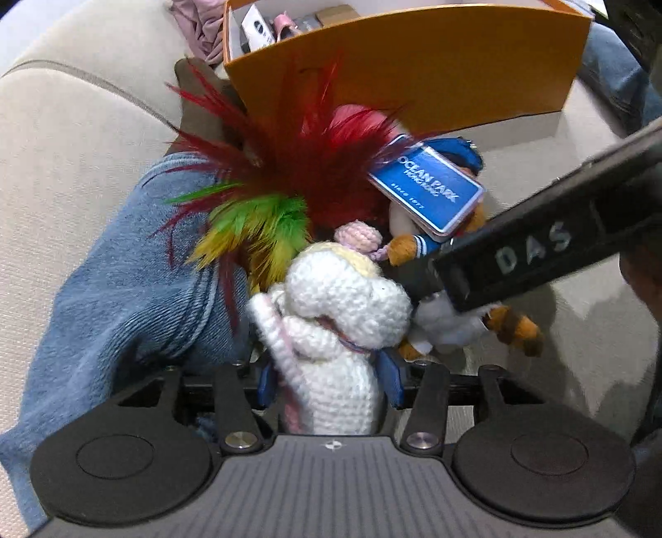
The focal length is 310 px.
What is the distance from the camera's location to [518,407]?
0.213 feet

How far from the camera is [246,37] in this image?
226mm

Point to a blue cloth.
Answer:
(124,290)

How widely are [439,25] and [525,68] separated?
0.089 m

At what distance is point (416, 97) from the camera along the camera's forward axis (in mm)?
184

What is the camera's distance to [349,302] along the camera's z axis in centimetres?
11.2

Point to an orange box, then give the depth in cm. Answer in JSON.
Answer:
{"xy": [414, 70], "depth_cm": 16.3}

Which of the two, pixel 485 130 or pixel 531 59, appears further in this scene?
pixel 485 130

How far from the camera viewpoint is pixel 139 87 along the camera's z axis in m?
0.273

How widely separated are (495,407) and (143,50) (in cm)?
52.4

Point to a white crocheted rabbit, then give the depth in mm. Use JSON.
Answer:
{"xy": [335, 315], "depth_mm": 113}

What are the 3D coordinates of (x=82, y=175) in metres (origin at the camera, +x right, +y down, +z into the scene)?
(-0.231, -0.093, 0.196)

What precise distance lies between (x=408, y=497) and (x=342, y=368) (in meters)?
0.074

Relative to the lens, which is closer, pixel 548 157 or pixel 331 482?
pixel 331 482

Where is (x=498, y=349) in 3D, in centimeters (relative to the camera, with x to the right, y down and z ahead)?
(9.9, 4.5, 16.7)

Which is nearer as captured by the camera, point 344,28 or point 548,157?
point 344,28

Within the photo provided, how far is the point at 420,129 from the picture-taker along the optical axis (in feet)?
0.705

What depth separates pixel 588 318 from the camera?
0.530 ft

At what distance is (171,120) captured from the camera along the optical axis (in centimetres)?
31.6

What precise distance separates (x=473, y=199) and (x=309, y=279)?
7.9 centimetres
